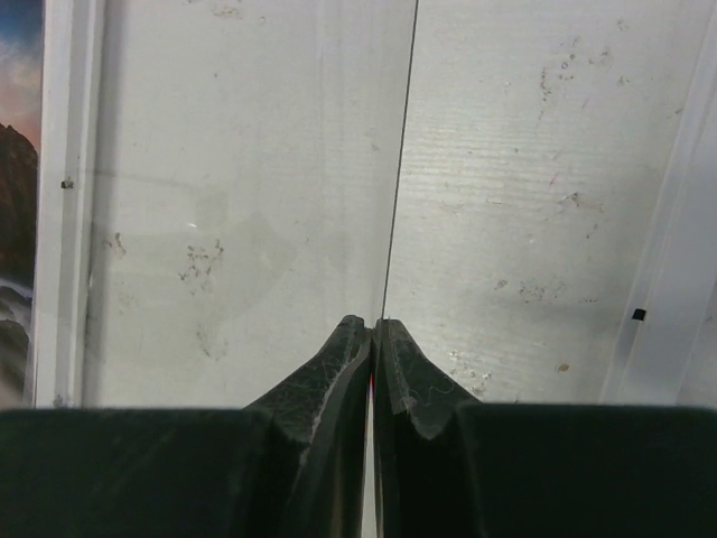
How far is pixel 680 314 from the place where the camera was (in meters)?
0.190

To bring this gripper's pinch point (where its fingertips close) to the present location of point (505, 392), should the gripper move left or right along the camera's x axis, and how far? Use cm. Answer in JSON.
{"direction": "right", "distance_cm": 6.5}

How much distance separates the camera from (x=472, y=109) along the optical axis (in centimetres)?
21.4

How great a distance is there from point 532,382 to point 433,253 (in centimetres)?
7.4

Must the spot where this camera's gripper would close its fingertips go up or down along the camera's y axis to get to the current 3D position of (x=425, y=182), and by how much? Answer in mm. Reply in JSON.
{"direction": "up", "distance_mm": 59}

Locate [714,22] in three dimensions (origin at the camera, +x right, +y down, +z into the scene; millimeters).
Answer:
(133, -92, 174)

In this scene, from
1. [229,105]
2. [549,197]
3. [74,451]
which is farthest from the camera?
[229,105]

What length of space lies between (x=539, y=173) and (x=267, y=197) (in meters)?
0.139

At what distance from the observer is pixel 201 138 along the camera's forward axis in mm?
276

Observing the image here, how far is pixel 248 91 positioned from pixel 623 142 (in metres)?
0.184

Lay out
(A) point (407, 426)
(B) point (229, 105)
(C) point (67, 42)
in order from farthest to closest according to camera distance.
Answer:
(C) point (67, 42) → (B) point (229, 105) → (A) point (407, 426)

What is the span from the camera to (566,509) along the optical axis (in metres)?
0.029

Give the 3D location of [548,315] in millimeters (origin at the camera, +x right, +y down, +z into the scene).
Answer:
(84, 21, 211)

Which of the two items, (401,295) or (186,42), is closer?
(401,295)

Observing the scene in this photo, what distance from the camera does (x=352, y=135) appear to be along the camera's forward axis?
0.239m

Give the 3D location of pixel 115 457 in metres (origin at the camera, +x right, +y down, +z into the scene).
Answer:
(-0.016, 0.012, 0.032)

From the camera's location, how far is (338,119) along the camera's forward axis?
24.1 cm

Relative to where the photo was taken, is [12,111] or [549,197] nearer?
[549,197]

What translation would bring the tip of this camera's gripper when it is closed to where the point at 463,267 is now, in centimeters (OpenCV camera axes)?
(4.5, -1.9, 7.5)

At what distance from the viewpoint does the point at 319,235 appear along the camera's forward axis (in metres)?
0.253

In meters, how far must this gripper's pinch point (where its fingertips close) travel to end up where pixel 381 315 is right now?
0.096

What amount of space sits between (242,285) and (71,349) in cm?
14.6

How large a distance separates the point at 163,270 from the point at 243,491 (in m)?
0.285

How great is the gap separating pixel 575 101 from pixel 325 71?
0.118 meters

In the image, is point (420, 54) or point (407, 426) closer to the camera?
point (407, 426)

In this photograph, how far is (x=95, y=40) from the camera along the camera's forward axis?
298mm

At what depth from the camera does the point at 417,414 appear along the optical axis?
0.074 m
